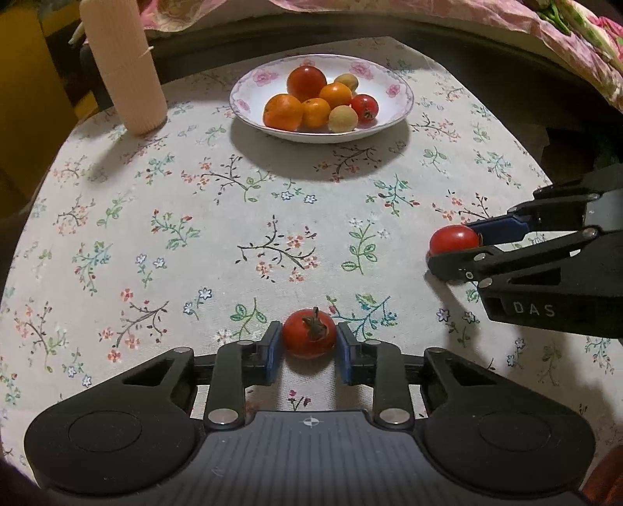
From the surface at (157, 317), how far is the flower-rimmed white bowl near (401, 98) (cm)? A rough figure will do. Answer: Around 29 cm.
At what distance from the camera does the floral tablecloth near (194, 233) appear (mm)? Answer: Around 205 mm.
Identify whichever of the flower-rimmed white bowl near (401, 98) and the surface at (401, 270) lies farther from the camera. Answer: The flower-rimmed white bowl near (401, 98).
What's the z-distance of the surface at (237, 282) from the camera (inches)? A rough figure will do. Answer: Around 7 in.
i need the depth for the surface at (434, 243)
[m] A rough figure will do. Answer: Around 0.18 m.
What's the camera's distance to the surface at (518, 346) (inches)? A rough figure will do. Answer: Around 6 in.
